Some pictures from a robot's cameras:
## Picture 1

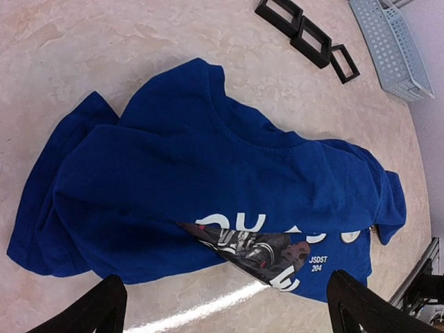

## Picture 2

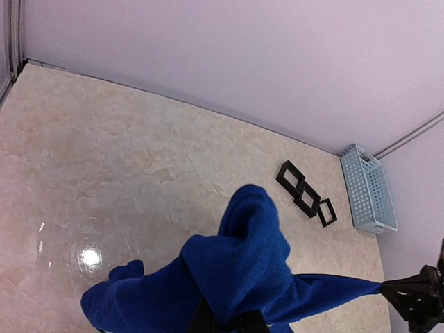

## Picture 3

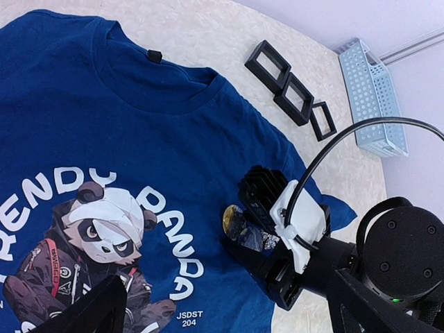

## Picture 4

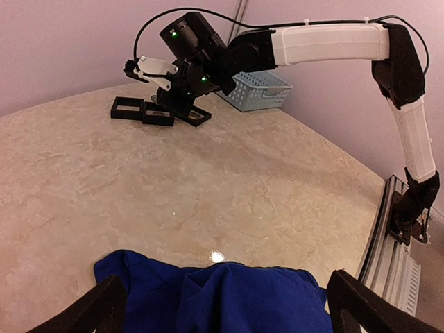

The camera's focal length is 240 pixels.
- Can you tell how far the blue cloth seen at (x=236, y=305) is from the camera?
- 17.0 centimeters.
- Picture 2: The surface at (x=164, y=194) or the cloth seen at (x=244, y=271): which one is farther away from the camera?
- The surface at (x=164, y=194).
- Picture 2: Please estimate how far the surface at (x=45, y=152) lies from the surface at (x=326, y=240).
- 66.2 centimeters.
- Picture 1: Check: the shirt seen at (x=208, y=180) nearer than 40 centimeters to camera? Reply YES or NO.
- YES.
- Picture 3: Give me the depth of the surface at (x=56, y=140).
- 19.8 centimeters.
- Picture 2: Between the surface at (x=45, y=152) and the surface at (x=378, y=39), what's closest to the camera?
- The surface at (x=45, y=152).
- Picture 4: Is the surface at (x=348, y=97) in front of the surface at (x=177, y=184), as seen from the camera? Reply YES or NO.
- NO.
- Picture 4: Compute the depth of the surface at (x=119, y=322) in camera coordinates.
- 8.5 centimeters.
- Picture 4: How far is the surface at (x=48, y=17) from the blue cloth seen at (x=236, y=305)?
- 61.1 centimeters.
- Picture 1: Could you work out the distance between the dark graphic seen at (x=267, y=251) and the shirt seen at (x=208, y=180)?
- 9.9 centimeters.
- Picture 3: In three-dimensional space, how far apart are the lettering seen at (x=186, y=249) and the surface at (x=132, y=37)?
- 26.0 centimeters.
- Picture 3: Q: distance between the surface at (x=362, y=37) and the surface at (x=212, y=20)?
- 44.2 centimeters.
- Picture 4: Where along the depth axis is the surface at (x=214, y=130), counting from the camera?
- 54.6 centimeters.
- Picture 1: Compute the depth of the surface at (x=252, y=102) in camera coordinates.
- 27.6 centimeters.
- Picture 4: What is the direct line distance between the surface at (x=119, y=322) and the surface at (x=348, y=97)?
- 76.8 centimeters.
